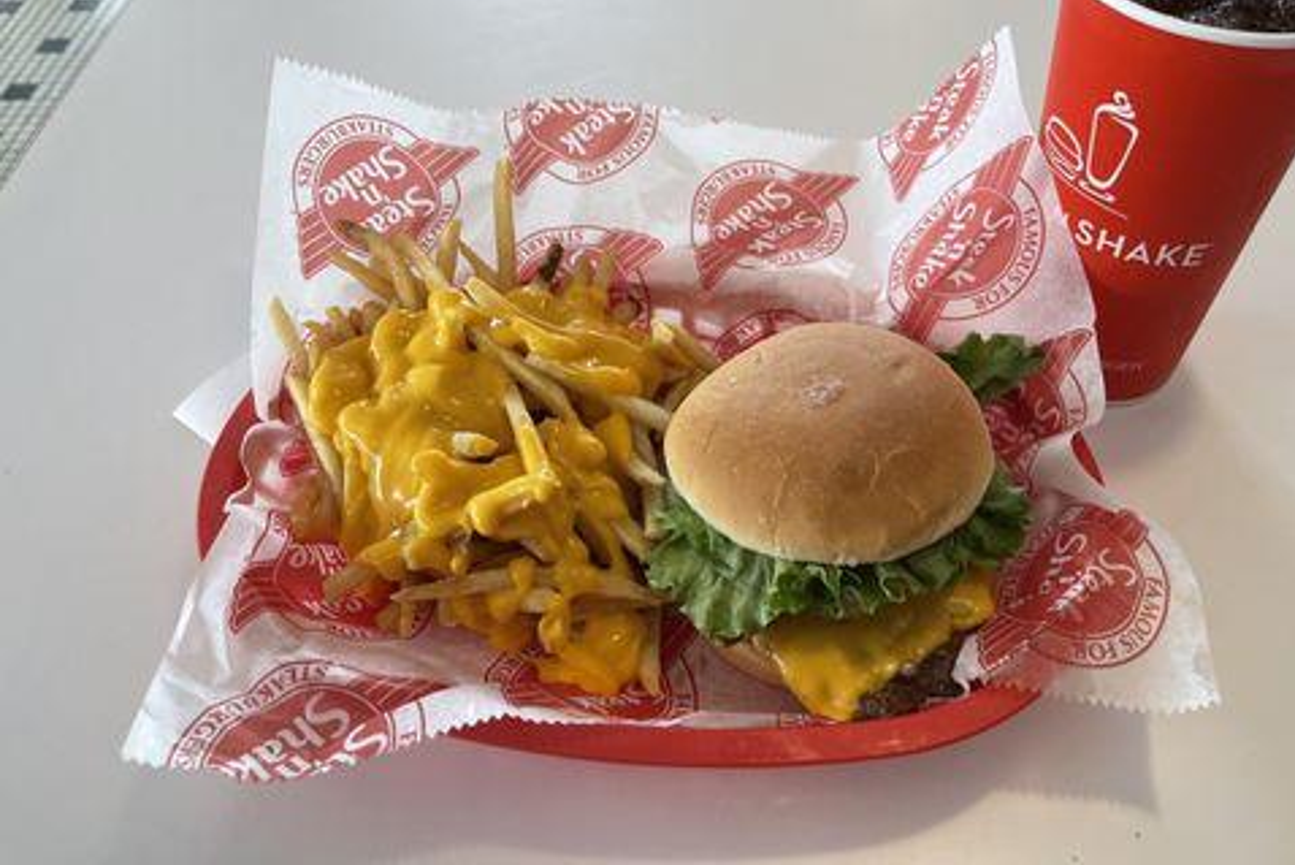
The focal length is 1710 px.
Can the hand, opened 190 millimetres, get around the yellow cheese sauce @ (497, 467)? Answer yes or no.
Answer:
Yes.
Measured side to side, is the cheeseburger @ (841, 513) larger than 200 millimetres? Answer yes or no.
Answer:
No.
